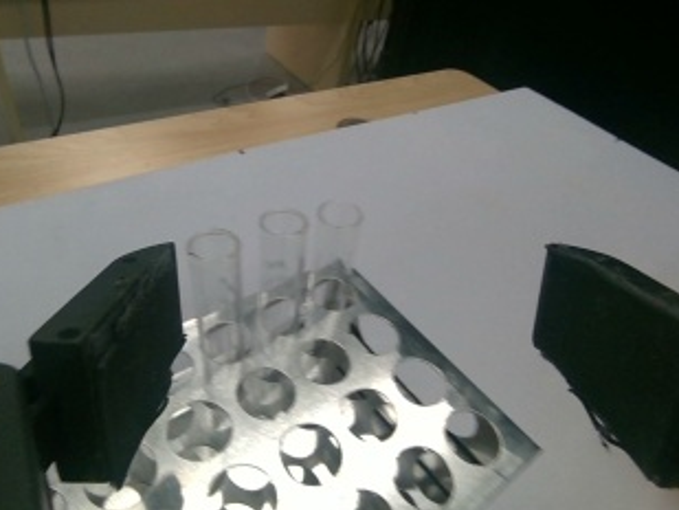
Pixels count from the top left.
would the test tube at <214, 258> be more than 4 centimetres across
no
